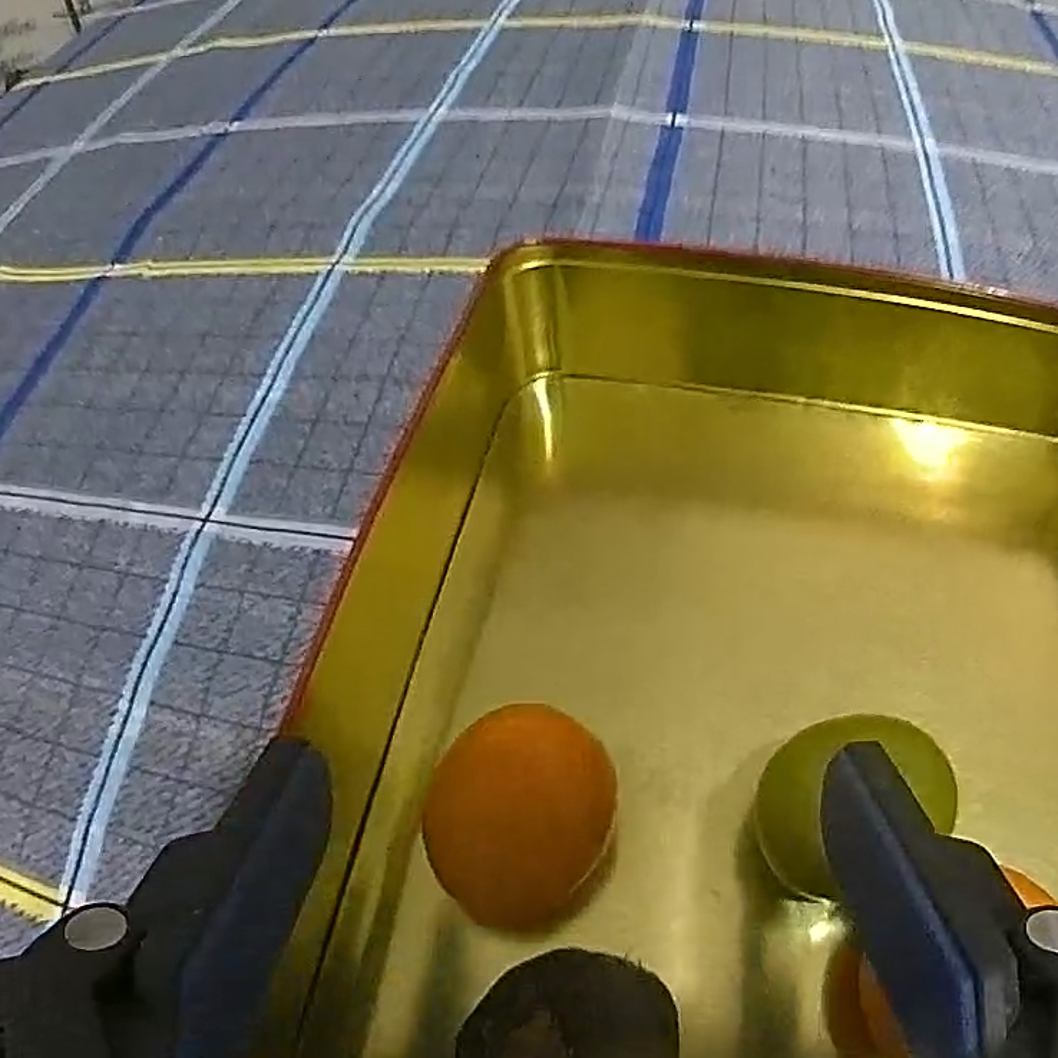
What gripper opening do I need for the orange round fruit located at (523, 787)?
Around 33 mm across.
I'd like the distance from the camera to the green fruit located at (786, 813).
Approximately 147 mm.
